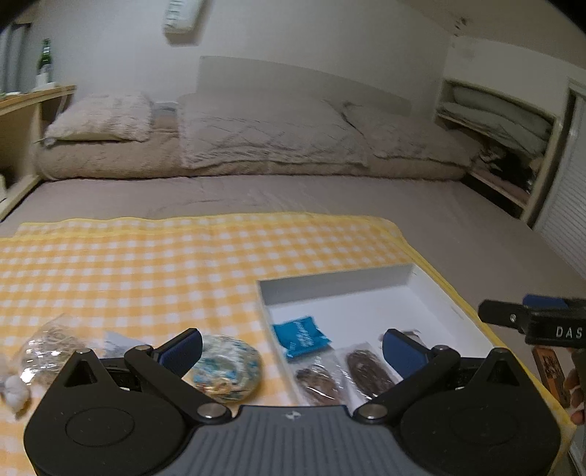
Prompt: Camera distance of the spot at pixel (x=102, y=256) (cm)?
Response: It's 42.0cm away.

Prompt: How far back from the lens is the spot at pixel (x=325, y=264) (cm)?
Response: Looks like 52.5cm.

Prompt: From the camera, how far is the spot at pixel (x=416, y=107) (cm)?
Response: It's roughly 132.6cm from the lens.

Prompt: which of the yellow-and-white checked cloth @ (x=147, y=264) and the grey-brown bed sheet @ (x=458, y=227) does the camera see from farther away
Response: That would be the grey-brown bed sheet.

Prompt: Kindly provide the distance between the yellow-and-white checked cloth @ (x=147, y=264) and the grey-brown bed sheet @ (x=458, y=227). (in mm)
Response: That's roughly 921mm.

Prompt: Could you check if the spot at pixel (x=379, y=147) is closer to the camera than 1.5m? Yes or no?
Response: Yes.

